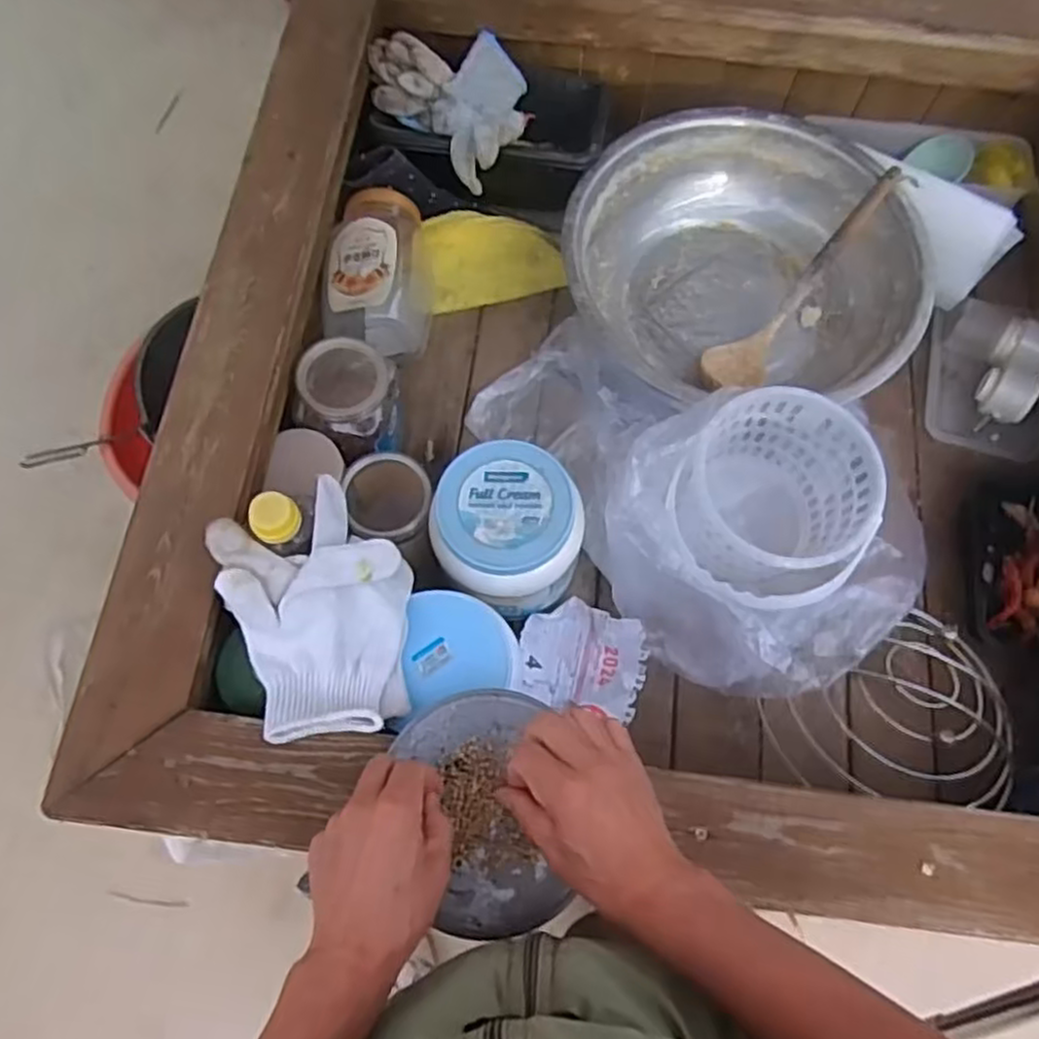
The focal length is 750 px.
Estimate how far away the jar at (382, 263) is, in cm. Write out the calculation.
Endpoints: (383, 188), (383, 356)
Actual size ≈ 18.4 cm
Size in the image = 356 − 188 = 168 px
Distance from the camera = focal length × actual size / size in the image = 750 × 18.4 / 168 = 82.1 cm
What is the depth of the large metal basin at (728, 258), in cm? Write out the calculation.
Endpoints: (562, 256), (928, 256)
Actual size ≈ 41.5 cm
Size in the image = 928 − 562 = 366 px
Distance from the camera = focal length × actual size / size in the image = 750 × 41.5 / 366 = 85.0 cm
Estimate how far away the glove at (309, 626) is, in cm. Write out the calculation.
Endpoints: (320, 476), (400, 717)
Actual size ≈ 19.1 cm
Size in the image = √((400 − 320)² + (717 − 476)²) = 254 px
Distance from the camera = focal length × actual size / size in the image = 750 × 19.1 / 254 = 56.4 cm
